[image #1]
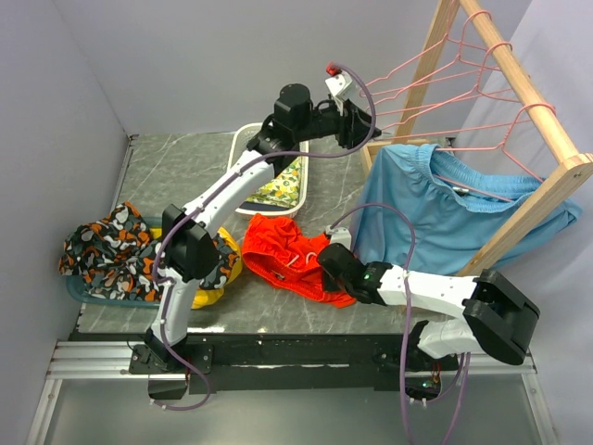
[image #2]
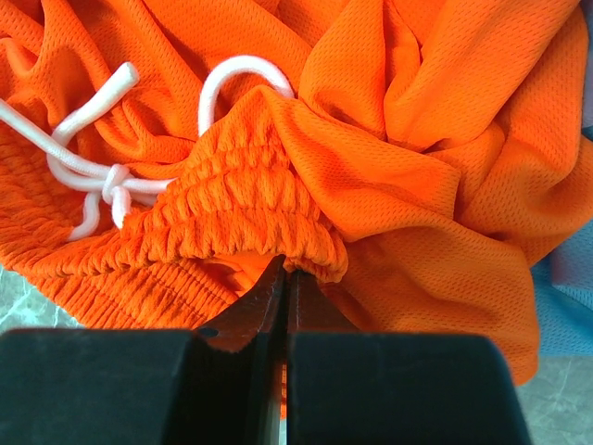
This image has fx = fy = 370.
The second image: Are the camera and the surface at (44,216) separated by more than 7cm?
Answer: yes
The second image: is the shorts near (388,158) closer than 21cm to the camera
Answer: yes
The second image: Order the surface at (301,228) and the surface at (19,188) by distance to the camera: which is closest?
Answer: the surface at (301,228)
